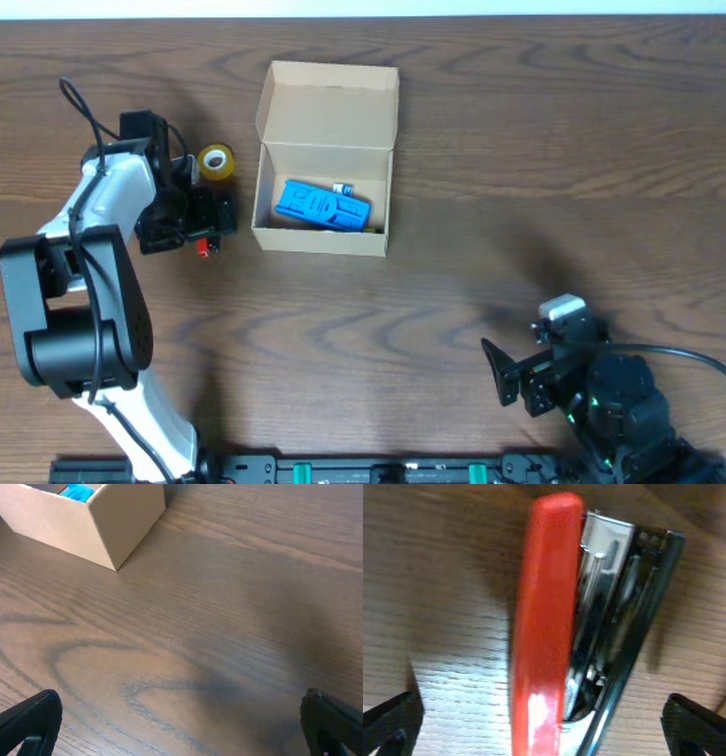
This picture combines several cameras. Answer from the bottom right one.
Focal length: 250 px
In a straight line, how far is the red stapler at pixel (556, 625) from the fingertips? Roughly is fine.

0.04 m

